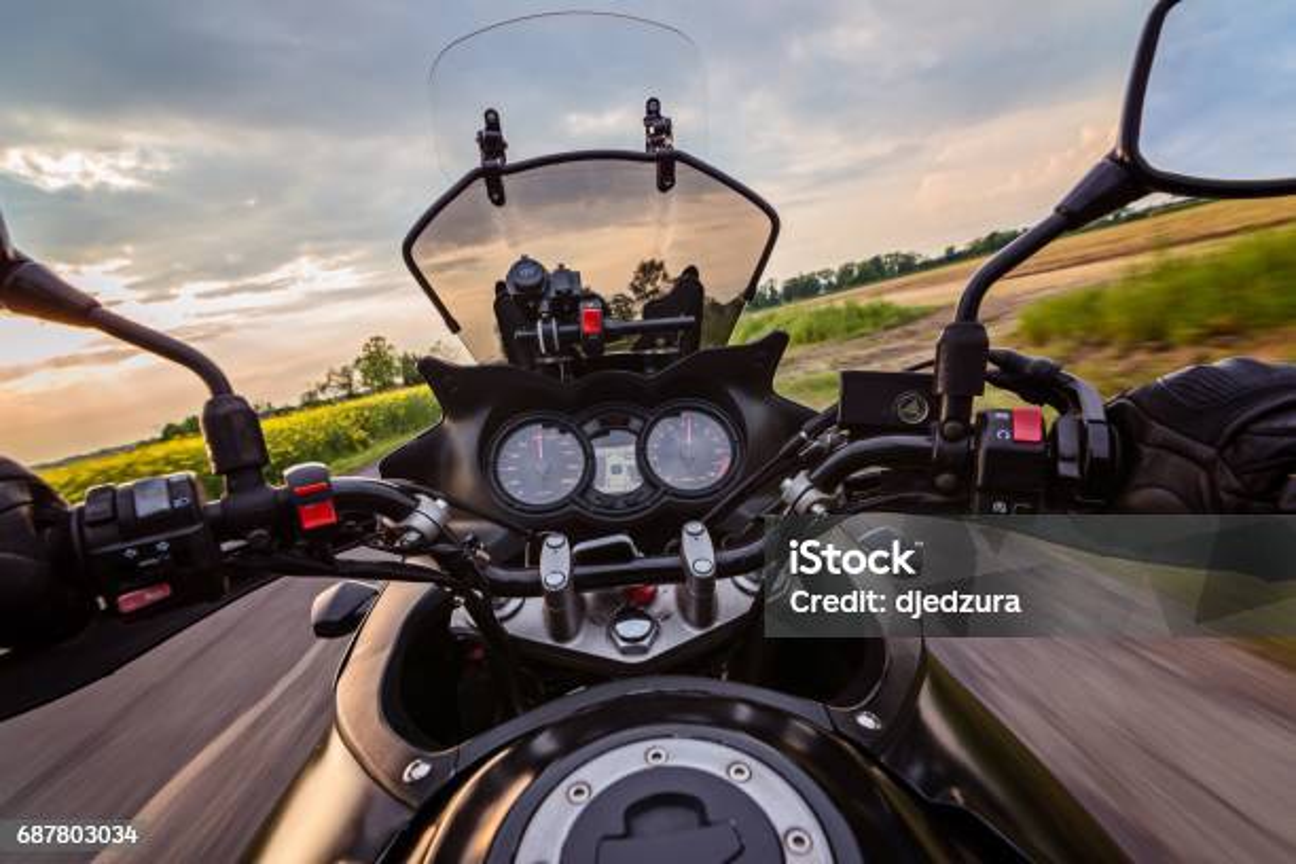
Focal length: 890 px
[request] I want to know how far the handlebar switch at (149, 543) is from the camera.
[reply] Judging by eye, the handlebar switch at (149, 543) is 45.8 cm from the camera.
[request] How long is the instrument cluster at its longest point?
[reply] The object referred to as the instrument cluster is roughly 25.2 cm long.
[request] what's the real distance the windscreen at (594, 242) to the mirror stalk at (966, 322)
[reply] Between the windscreen at (594, 242) and the mirror stalk at (966, 322), the distance is 50.3 cm.
